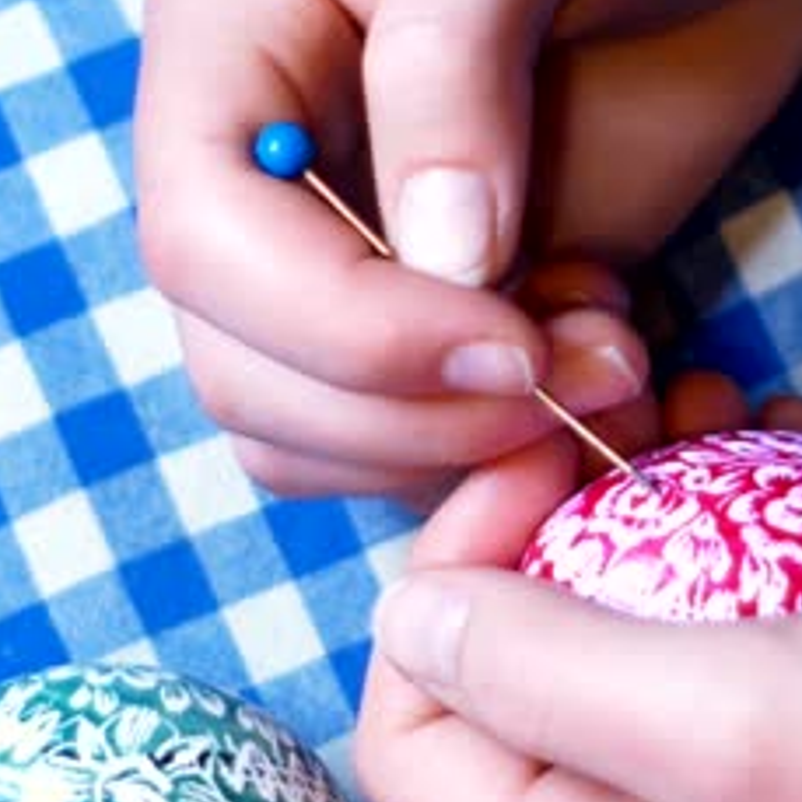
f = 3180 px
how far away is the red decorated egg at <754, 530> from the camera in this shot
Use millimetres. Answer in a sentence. Seen from the camera, the red decorated egg at <754, 530> lies at a depth of 358 millimetres.
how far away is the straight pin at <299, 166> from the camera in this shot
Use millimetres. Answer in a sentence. Seen from the camera, the straight pin at <299, 166> lies at a depth of 383 millimetres.
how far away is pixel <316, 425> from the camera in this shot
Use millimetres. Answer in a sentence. Seen from the camera, pixel <316, 425> lies at a depth of 401 millimetres.
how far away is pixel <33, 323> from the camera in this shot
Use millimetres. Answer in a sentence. Seen from the camera, pixel <33, 323> lies at a depth of 447 millimetres.
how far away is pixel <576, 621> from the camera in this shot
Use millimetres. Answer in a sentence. Seen from the camera, pixel <576, 621> lies at a depth of 350 millimetres.
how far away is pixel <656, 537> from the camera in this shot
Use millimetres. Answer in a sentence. Seen from the camera, pixel <656, 537> lies at a depth of 361 millimetres.
